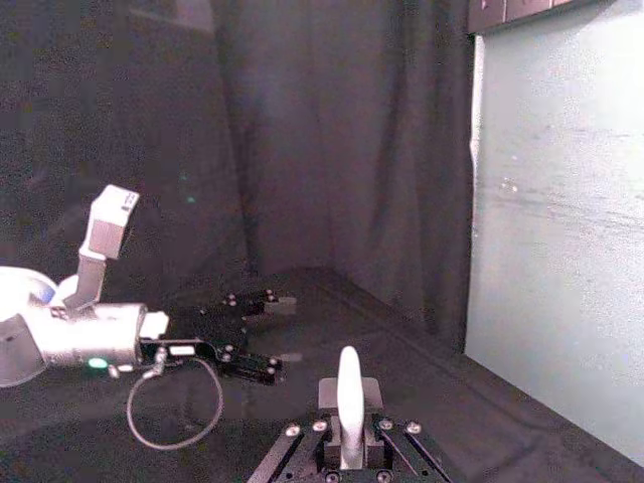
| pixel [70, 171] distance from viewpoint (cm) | 70.4 |
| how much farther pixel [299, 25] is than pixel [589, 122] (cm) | 11.9 |
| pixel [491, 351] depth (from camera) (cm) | 88.2 |
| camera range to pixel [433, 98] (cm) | 80.4 |
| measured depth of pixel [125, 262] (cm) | 78.1 |
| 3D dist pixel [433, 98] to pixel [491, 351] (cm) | 56.6 |
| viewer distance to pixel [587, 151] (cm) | 63.8 |
